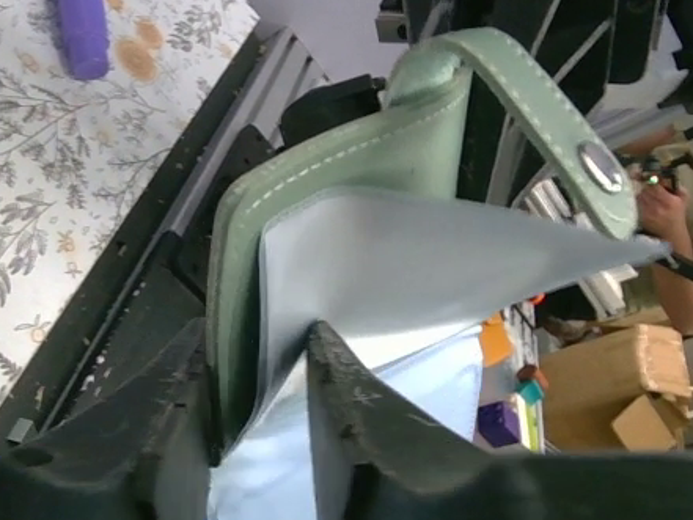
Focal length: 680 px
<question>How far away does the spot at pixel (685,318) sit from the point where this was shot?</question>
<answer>61.2 inches</answer>
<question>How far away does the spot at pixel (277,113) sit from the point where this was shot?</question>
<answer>26.3 inches</answer>
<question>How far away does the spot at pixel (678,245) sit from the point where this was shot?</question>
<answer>57.3 inches</answer>
